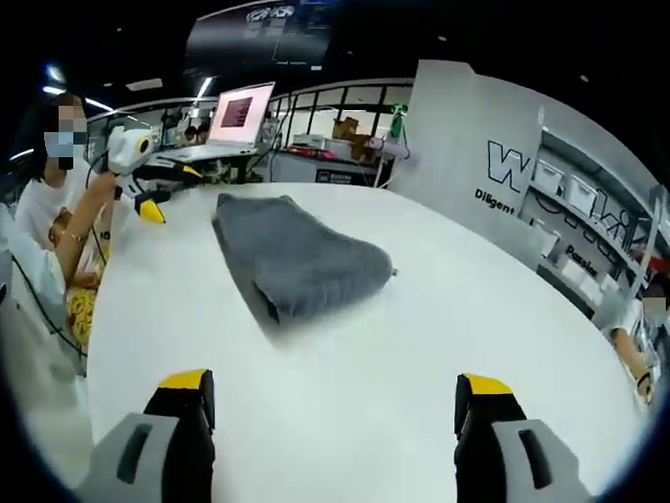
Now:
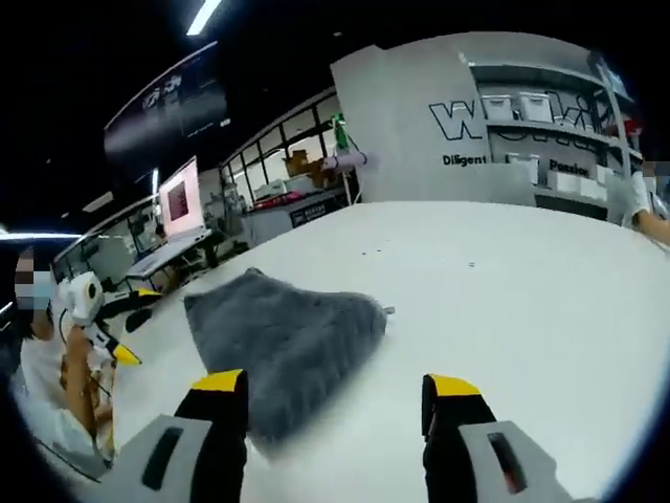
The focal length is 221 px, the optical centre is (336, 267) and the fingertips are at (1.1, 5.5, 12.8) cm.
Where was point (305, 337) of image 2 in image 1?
[329, 260]
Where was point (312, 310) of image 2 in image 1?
[339, 244]
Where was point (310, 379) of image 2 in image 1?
[330, 287]
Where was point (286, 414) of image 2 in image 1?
[307, 299]
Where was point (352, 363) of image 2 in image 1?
[361, 291]
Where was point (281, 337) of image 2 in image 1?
[307, 253]
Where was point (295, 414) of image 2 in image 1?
[315, 302]
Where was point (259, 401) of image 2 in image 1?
[284, 286]
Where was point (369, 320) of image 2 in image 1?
[382, 268]
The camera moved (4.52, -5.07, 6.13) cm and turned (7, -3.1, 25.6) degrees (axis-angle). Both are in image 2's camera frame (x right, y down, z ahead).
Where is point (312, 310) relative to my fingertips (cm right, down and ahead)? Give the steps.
Same point in image 1: (339, 244)
Lens distortion: small
Corrected for the turn = (339, 244) rotated by (-7, 3.1, -25.6) degrees = (346, 269)
Shift in y = 269 - 310 = -41 px
Pixels from centre = 269 - 267 = 2 px
Depth = (focal length * move down - pixels from centre * move ahead) / shift = (221 * (-5.07) - 2 * 6.13) / (-41) = (-1120.47 - 12.26) / (-41) = -1132.73 / (-41) = 27.6 cm
Right of the camera = (x - centre x) * depth / focal length = (312 - 336) * 27.6 / 221 = -3.0 cm
Down from the camera = (y - centre y) * depth / focal length = (310 - 267) * 27.6 / 221 = 5.4 cm
From the fingertips = (right, down, depth) - fingertips = (-3.0, 5.4, 27.6) - (1.1, 5.5, 12.8) = (-4.1, -0.1, 14.8) cm
Would the fingertips close on that exact spot? no
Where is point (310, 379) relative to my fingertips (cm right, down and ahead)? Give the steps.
Same point in image 1: (330, 287)
Lens distortion: too large to triangulate
Depth by eye: about 18.4 cm
Right of the camera: about -2.4 cm
Down from the camera: about 10.4 cm
From the fingertips = (right, down, depth) - fingertips = (-2.4, 10.4, 18.4) - (1.1, 5.5, 12.8) = (-3.5, 4.9, 5.6) cm
Would the fingertips close on that exact spot? no
